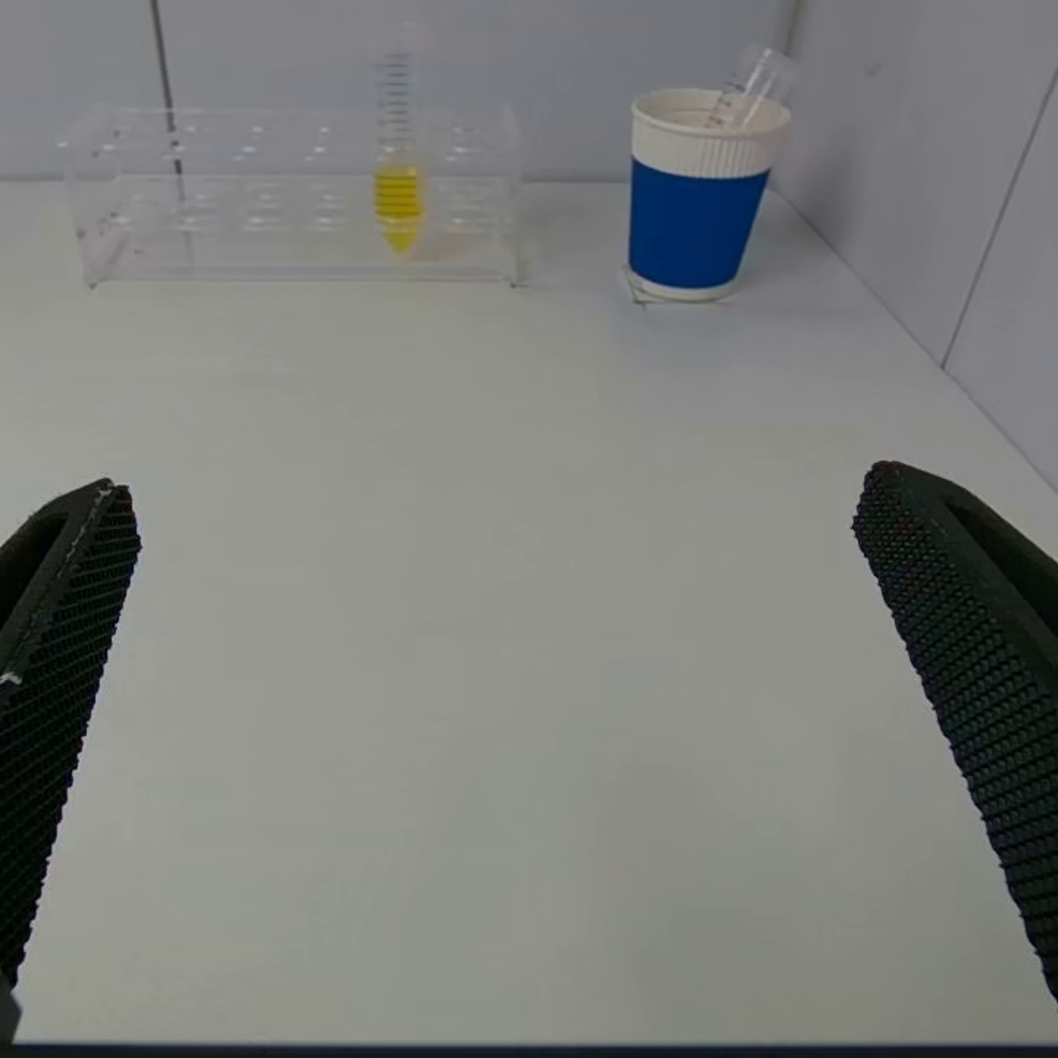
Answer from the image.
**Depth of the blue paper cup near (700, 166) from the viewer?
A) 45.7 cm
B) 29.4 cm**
A

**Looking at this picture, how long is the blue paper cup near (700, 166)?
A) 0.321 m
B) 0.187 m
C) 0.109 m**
C

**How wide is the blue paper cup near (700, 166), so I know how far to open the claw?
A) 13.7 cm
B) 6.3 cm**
B

